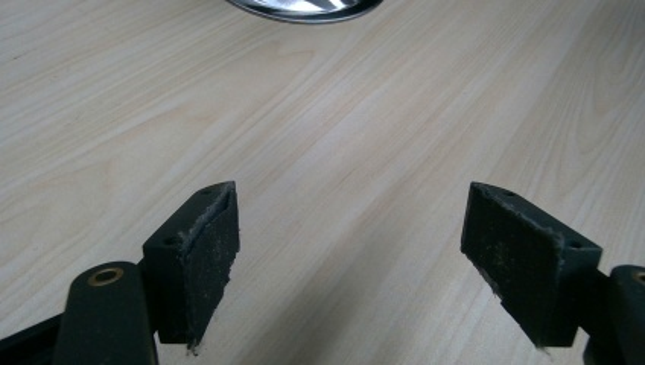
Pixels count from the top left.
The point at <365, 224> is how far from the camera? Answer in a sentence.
The camera's distance to the point at <365, 224> comes out to 6.2 inches.
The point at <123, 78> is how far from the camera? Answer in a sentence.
The camera's distance to the point at <123, 78> comes out to 7.2 inches.
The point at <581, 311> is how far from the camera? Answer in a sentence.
The camera's distance to the point at <581, 311> comes out to 2.7 inches.
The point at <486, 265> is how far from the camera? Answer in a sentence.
The camera's distance to the point at <486, 265> comes out to 3.6 inches.
